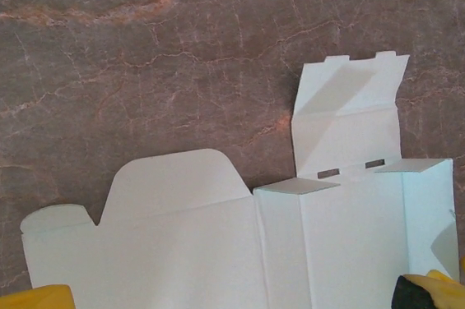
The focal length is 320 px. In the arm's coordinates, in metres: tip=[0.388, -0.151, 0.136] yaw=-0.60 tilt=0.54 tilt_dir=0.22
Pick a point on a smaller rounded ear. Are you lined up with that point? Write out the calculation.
Smaller rounded ear: pixel (55, 217)
Going straight down, the gripper lands at: (161, 216)
Error right in the image ~ -0.061 m
Error up in the image ~ 0.004 m
Image right, in the arm's axes = (cos(yaw), sin(yaw)) = (cos(-0.60), sin(-0.60)) = (0.825, -0.565)
Image up, in the arm's axes = (-sin(yaw), cos(yaw)) = (0.565, 0.825)
Move = error right * image right + error up * image up = -0.061 * (0.825, -0.565) + 0.004 * (0.565, 0.825) = (-0.048, 0.038) m
Goal = tip + move = (0.388, -0.151) + (-0.048, 0.038) = (0.340, -0.113) m
Distance to move = sqrt((-0.048)**2 + 0.038**2) = 0.061 m
Lined up (within 0.02 m)? 0.061 >= 0.02, so no
